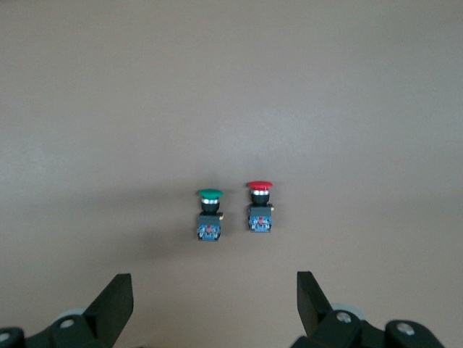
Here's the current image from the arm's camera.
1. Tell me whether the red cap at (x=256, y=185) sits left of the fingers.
No.
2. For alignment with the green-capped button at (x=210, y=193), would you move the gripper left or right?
Left.
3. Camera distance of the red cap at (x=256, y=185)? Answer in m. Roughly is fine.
0.44 meters.
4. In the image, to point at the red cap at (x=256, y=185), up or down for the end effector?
Up.
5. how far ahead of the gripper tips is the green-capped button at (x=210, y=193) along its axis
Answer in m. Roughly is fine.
0.27 meters.
